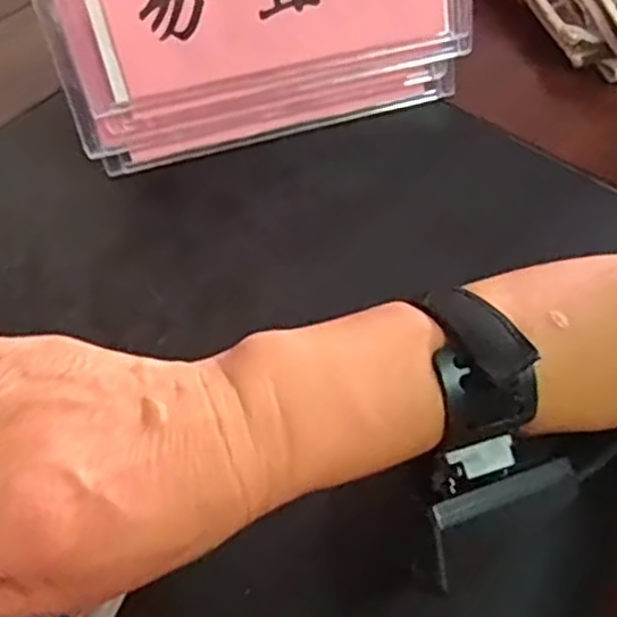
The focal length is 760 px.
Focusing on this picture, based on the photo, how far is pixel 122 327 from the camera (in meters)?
0.384

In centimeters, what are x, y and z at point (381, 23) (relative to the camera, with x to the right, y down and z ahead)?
(4.0, -15.8, 40.7)

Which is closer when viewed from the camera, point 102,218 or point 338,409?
point 338,409

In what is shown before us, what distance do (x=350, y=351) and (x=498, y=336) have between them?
0.168 ft

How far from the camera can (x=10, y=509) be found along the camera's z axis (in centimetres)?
19.6

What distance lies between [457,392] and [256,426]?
0.230ft

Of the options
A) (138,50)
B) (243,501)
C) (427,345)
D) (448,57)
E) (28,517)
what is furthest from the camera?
(448,57)

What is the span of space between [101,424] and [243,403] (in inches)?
1.62

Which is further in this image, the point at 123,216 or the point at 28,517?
the point at 123,216

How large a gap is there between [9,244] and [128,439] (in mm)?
240

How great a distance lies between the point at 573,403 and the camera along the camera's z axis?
279 mm

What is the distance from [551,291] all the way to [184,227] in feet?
0.676

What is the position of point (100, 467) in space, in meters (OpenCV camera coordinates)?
(-0.053, 0.040, 0.207)

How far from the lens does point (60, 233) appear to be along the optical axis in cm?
41.7

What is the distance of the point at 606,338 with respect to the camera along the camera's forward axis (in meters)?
0.270

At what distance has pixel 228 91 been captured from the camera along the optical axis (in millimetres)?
416

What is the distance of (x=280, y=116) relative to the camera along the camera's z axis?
0.441 m

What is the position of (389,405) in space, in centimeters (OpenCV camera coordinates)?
(2.6, 3.0, 24.7)

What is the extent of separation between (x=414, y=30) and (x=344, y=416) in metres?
0.260

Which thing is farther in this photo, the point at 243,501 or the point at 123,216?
the point at 123,216

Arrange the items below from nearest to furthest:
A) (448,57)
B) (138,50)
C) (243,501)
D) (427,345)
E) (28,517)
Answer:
(28,517), (243,501), (427,345), (138,50), (448,57)

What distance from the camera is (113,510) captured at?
8.13 inches

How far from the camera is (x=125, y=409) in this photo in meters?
0.221
